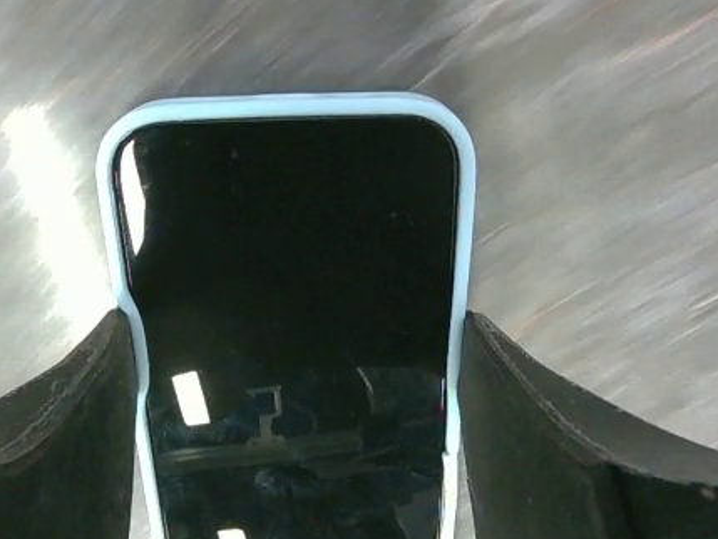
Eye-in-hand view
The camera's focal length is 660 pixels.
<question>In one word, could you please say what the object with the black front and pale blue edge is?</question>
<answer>Phone</answer>
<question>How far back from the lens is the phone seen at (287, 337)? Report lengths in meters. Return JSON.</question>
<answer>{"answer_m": 0.142}</answer>
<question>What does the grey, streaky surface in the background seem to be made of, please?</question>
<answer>Brushed metal</answer>
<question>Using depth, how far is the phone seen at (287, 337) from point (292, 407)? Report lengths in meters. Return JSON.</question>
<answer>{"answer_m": 0.018}</answer>
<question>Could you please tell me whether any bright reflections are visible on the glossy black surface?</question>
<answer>Yes, there are.</answer>
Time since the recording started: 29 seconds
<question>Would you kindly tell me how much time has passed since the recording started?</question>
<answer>It has been 29 seconds since the recording started.</answer>
